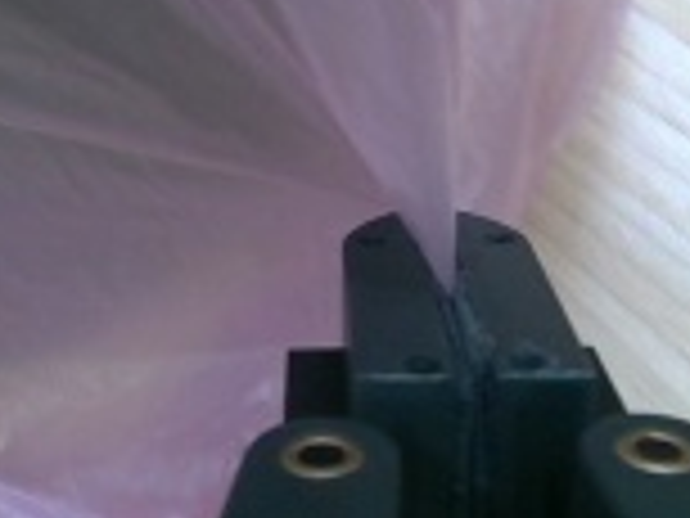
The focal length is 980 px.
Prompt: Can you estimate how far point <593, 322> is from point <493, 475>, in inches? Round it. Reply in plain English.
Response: The Euclidean distance from point <493, 475> to point <593, 322> measures 3 inches.

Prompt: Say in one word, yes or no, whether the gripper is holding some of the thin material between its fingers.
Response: Yes

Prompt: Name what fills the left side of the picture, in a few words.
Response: Thin, translucent pinkish-purple material, likely a plastic bag

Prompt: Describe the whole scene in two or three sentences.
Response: A black two-fingered gripper reaches in from the bottom of the view, pinching a fold of thin, translucent pinkish-purple material that looks like a plastic bag. The material spreads across the left and top of the picture. A pale surface with faint lines, resembling light wood, shows on the right.

